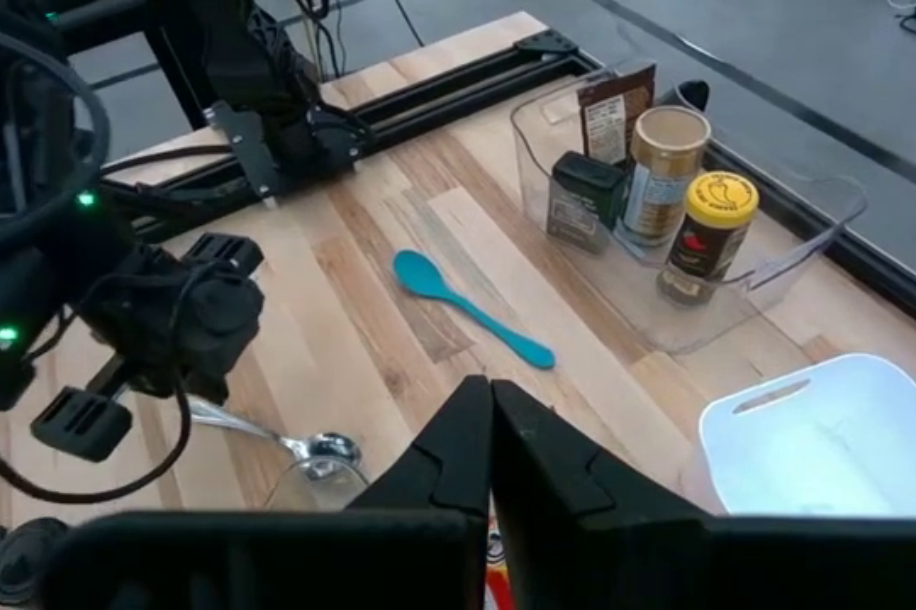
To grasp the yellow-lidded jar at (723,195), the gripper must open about five centimetres.
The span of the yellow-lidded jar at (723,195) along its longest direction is eleven centimetres.
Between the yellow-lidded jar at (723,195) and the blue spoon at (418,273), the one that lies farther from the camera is the blue spoon.
